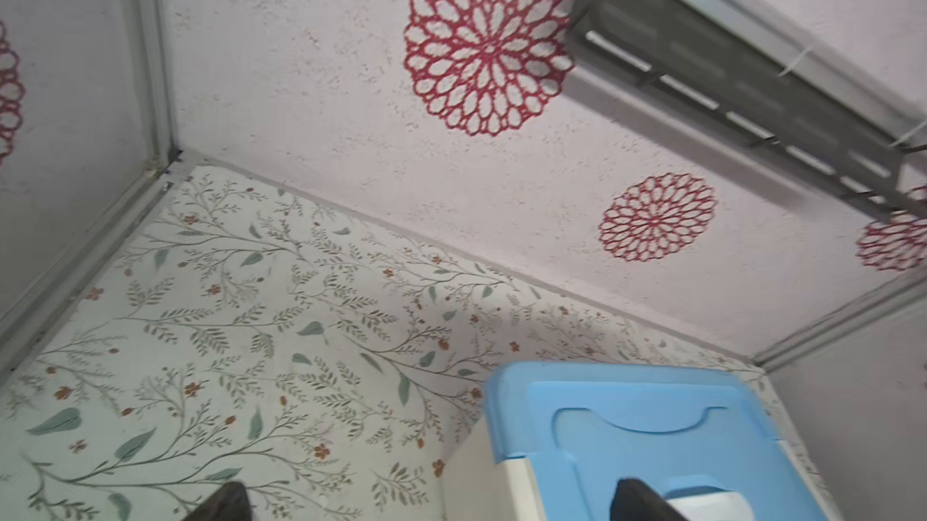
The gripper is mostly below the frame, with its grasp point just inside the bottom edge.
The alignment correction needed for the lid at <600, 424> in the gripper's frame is 13.6 cm to the right and 14.8 cm down.
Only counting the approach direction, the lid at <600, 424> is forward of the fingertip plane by 16.6 cm.
